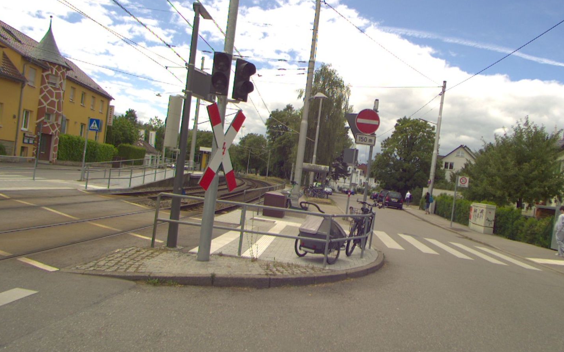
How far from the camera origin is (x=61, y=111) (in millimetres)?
35971

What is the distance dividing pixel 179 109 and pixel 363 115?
4.47m

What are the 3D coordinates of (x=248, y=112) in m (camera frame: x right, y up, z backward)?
(-0.50, 0.95, -6.13)

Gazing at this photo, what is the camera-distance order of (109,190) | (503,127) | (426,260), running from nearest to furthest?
1. (426,260)
2. (109,190)
3. (503,127)

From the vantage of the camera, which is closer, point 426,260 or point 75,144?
point 426,260

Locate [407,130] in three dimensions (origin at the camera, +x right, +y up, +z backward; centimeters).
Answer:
(1935, 675, -5829)

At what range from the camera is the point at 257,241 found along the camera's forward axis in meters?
8.53

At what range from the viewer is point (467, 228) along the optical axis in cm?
2162

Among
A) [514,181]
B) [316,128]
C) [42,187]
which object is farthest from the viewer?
[316,128]

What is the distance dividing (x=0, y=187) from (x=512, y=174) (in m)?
26.7

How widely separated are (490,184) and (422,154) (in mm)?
30043

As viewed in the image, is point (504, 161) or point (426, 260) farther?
point (504, 161)

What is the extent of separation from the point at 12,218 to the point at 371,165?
187 ft

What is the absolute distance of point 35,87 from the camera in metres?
33.4

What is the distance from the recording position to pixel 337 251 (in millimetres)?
6991

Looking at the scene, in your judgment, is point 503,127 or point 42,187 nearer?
point 42,187

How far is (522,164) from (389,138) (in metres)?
38.2

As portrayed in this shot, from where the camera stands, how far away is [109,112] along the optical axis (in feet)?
171

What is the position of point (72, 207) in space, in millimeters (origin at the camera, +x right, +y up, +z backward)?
(-5652, -836, -11220)

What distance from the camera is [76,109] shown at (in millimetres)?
44064

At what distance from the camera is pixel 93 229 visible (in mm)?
8254

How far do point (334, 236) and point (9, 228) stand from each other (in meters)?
5.89

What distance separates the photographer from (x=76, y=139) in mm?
38985
